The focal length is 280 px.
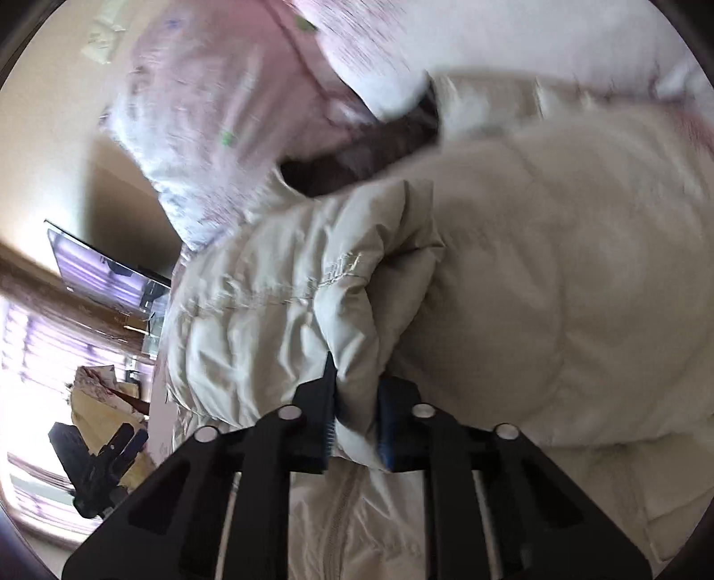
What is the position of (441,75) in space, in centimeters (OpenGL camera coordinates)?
(6.9, 17.7, -16.6)

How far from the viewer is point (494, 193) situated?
0.126 m

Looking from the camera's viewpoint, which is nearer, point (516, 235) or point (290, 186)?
point (516, 235)

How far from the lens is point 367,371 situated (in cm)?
9.4

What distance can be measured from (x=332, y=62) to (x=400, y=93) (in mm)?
91

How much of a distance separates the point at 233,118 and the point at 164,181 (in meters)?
0.203

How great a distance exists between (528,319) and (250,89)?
13.36 inches

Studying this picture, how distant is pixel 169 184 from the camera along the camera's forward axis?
358 mm

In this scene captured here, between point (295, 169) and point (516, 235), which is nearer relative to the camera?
point (516, 235)

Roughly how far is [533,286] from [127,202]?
0.941 meters

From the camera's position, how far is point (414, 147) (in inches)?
8.10

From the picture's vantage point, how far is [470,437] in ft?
0.233

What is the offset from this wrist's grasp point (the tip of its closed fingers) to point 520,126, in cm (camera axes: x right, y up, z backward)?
(11.9, 15.8, -1.9)

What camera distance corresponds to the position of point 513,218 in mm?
113

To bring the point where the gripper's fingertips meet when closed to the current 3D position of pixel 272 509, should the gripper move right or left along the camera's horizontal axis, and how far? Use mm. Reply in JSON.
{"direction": "left", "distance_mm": 19}

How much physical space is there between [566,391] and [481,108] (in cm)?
19.3

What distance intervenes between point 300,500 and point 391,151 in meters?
0.272

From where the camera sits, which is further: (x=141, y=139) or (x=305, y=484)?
(x=141, y=139)

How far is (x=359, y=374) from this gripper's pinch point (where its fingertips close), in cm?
3.7

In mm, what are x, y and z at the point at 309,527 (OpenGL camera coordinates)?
(-27, -137, -117)

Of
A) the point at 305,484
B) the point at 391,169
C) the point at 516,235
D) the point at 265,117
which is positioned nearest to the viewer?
the point at 516,235

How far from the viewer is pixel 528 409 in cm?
8.7

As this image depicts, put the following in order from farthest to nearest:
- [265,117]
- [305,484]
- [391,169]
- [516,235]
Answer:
[265,117] → [391,169] → [305,484] → [516,235]

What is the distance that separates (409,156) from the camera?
209 mm

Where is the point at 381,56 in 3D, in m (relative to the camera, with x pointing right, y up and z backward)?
(0.023, 0.213, -0.181)

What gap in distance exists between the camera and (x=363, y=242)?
104mm

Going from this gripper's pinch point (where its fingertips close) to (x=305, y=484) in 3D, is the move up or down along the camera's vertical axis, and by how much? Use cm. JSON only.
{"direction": "down", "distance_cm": 7.8}
